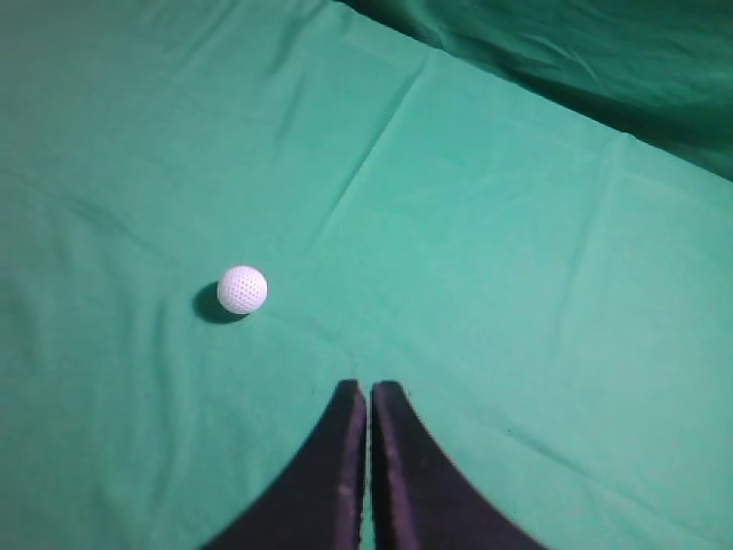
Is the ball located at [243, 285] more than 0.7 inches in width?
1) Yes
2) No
1
